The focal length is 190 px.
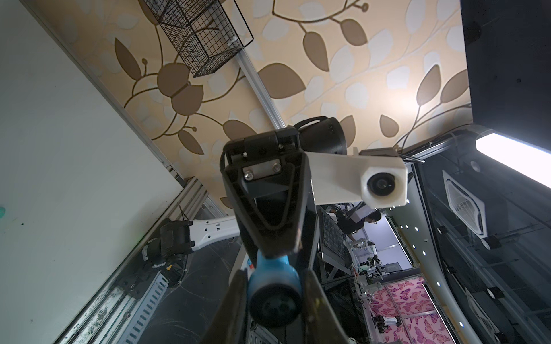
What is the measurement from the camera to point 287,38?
52.4 cm

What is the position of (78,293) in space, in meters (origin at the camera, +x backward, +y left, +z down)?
(-0.369, 0.378, 0.220)

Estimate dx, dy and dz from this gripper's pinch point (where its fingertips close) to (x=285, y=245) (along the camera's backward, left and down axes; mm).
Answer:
(-1, -5, -16)

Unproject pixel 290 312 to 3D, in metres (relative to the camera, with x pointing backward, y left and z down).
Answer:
(-0.073, -0.006, 0.050)

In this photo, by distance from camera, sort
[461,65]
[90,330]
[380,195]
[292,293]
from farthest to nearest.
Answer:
[461,65] > [90,330] > [380,195] > [292,293]

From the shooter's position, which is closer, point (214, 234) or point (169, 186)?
point (214, 234)

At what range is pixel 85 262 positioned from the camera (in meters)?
0.40

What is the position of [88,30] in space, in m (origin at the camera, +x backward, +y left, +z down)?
(-0.566, 0.550, -0.391)

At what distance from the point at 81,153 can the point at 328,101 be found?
0.66m

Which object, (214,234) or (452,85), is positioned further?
(452,85)

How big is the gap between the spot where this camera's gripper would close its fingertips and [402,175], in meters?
0.14

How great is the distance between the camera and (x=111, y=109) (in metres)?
0.57

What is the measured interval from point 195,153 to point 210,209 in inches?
8.59

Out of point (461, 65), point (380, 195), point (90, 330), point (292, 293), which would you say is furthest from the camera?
point (461, 65)

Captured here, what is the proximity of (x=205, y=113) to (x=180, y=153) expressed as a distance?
0.19 meters

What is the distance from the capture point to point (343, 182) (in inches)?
7.64

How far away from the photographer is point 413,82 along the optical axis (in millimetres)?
544

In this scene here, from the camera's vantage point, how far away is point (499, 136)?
0.47 metres

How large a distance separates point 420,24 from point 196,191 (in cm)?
83.5

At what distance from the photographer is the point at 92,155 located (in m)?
0.48

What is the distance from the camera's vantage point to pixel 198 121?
0.67 meters

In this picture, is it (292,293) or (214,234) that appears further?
(214,234)

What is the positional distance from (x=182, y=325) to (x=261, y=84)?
2.158 ft

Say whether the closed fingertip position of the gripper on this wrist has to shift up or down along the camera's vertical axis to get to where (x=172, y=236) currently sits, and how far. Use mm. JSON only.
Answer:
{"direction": "down", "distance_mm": 94}

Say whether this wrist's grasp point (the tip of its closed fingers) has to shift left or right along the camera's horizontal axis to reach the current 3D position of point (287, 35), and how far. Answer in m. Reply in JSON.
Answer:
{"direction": "right", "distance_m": 0.035}

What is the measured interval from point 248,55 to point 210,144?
0.31 metres

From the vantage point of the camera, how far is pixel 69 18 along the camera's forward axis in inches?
21.82
